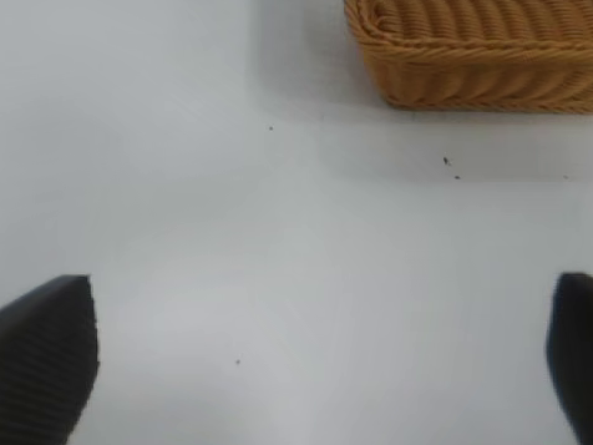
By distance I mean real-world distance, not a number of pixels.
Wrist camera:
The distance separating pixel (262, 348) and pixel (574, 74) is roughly 0.24 meters.
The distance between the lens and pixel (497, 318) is 0.35 meters.
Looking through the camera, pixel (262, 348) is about 0.34 meters away.
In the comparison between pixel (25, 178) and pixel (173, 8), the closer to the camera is pixel (25, 178).
